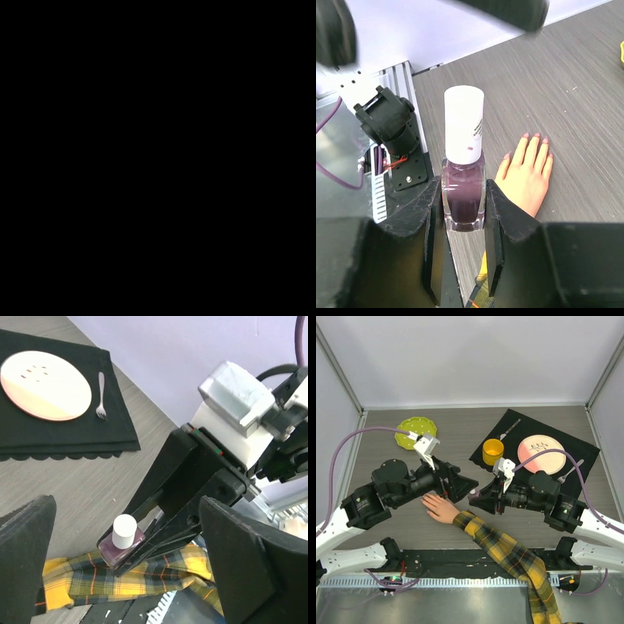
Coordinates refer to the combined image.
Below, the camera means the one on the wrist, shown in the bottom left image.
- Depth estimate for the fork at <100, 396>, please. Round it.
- approx. 68 cm
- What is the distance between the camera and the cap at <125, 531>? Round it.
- approx. 17 cm
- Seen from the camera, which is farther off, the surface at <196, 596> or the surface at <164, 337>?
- the surface at <164, 337>
